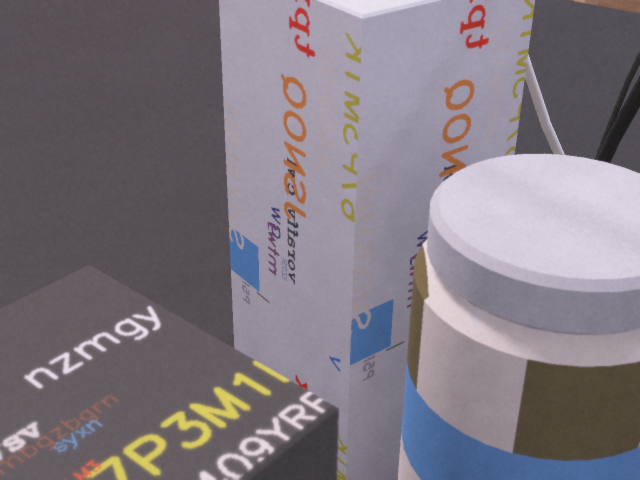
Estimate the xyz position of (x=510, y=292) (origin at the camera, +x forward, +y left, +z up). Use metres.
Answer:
(0.207, -0.042, -0.012)

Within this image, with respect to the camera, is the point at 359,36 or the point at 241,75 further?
the point at 241,75

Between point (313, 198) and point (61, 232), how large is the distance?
0.873 ft

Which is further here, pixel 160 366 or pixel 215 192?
pixel 215 192

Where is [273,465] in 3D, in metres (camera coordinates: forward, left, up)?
(0.140, 0.007, -0.034)

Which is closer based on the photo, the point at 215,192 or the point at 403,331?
the point at 403,331

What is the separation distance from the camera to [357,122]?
0.255 metres

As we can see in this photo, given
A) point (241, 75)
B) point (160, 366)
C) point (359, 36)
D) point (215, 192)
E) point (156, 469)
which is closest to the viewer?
point (156, 469)

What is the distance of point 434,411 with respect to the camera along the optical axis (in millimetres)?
237

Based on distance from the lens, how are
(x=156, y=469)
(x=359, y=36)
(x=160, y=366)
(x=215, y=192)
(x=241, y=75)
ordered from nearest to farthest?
(x=156, y=469)
(x=160, y=366)
(x=359, y=36)
(x=241, y=75)
(x=215, y=192)

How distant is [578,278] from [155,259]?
0.320m

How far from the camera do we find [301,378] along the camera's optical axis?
12.88 inches

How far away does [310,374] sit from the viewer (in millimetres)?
321

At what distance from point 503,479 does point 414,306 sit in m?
0.048

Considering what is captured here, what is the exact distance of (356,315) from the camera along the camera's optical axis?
0.289m

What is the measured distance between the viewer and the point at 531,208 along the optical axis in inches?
8.99

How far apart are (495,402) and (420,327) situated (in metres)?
0.027

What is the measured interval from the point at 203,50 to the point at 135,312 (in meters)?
0.616

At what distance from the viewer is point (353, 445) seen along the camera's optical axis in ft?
1.044

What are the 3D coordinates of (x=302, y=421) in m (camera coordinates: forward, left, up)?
(0.146, 0.003, -0.028)

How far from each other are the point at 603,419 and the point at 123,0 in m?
0.749

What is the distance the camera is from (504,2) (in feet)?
0.886

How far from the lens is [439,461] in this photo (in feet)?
0.793
